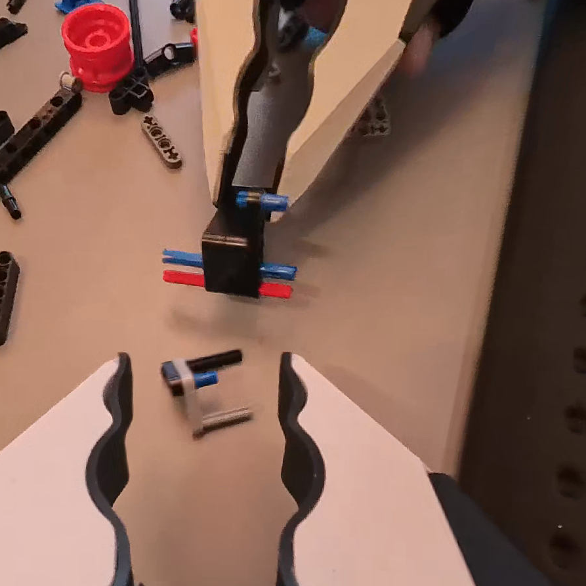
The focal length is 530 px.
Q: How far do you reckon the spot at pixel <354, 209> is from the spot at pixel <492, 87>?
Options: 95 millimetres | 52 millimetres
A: 95 millimetres
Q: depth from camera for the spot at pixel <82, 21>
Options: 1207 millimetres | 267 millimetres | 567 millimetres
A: 267 millimetres
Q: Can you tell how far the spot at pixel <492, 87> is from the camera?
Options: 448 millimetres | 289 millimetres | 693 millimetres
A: 289 millimetres
